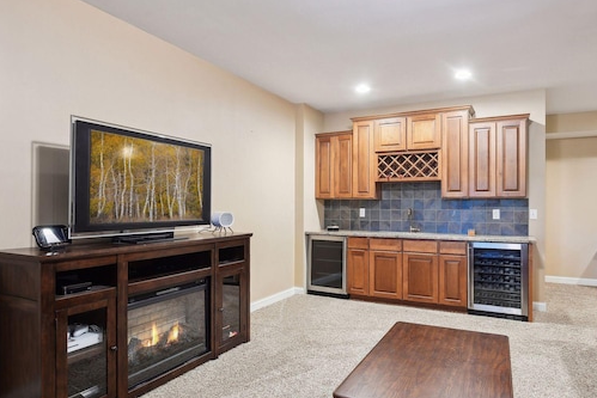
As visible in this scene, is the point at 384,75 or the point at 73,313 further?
the point at 384,75

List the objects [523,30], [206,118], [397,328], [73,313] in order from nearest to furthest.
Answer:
[73,313], [397,328], [523,30], [206,118]

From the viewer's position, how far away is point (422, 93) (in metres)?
4.95

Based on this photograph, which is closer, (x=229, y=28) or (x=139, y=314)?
(x=139, y=314)

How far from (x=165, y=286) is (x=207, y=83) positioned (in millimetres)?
2153

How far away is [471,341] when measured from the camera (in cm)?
229

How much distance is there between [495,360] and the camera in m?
1.99

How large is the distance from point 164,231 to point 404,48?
2601 millimetres

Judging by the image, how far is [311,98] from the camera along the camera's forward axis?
520cm

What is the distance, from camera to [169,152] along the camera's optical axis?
9.83 feet

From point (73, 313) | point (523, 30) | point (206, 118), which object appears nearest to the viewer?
point (73, 313)

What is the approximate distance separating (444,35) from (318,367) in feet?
9.38

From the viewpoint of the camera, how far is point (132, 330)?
2.56 metres

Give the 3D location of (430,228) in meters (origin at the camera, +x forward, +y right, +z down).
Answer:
(5.27, 1.77, 0.41)

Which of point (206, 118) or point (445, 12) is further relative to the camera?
point (206, 118)

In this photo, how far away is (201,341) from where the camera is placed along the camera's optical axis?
3.07 metres

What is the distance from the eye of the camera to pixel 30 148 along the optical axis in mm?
2495

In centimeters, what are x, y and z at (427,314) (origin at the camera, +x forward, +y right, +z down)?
(437, 145, 131)

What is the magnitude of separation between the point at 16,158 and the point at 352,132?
3.96m

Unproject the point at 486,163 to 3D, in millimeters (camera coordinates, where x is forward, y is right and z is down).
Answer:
(4659, 2219, -419)

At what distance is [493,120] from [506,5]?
2049mm

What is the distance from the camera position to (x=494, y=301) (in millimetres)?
4312

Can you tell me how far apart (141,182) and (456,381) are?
2.28 meters
